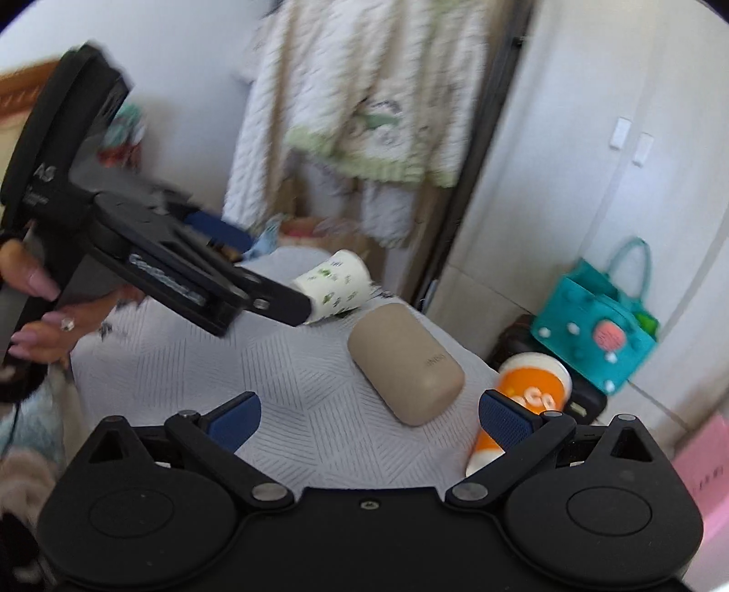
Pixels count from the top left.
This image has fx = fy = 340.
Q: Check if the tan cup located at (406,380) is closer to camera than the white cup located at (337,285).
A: Yes.
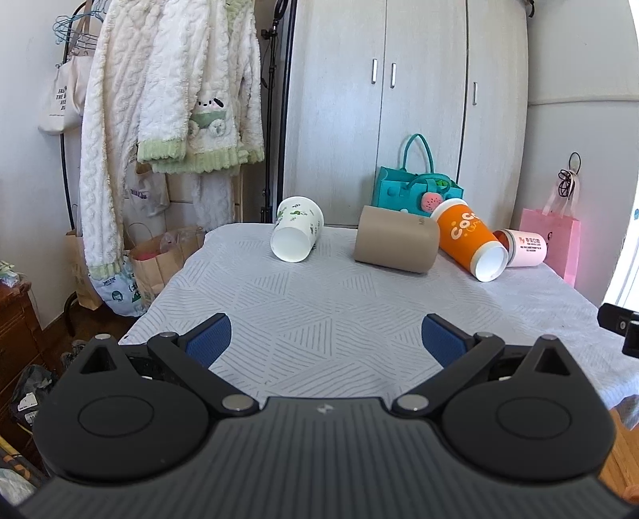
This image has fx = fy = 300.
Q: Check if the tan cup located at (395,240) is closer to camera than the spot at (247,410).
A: No.
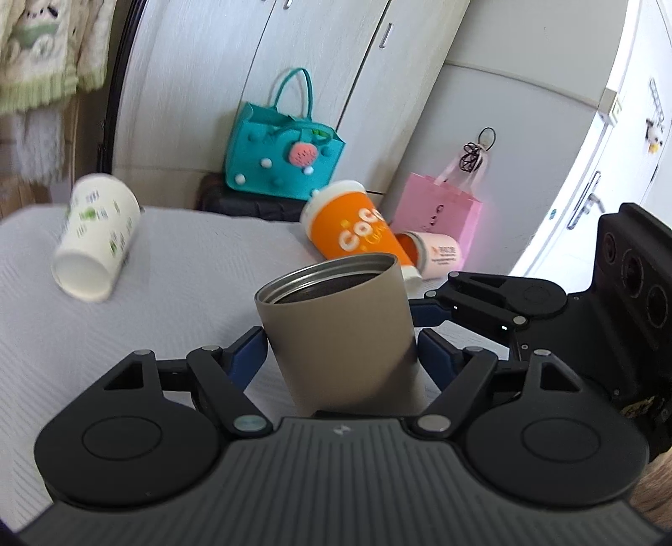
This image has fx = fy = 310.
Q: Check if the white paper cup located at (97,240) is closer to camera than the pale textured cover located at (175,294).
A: Yes.
